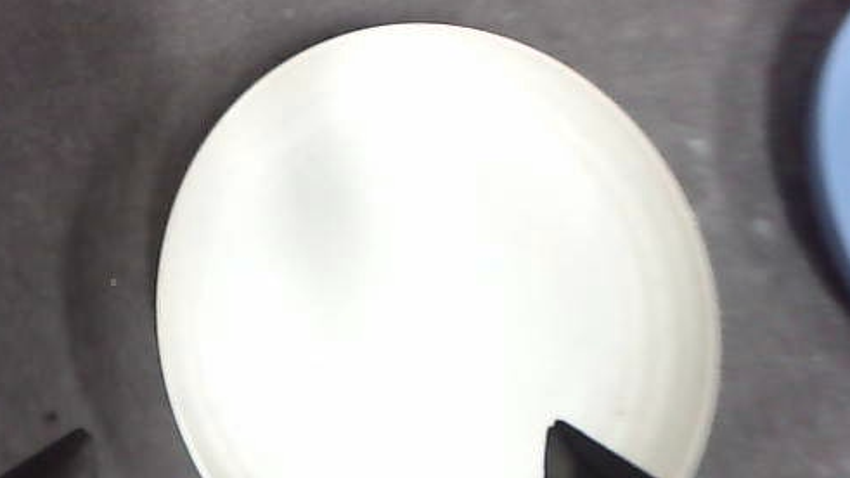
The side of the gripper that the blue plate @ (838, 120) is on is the right.
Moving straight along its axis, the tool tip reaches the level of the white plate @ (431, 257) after 171 millimetres.
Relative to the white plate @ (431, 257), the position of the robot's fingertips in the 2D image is lower.
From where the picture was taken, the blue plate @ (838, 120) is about 334 millimetres away.
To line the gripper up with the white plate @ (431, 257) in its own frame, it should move 40 millimetres right and 31 millimetres down.
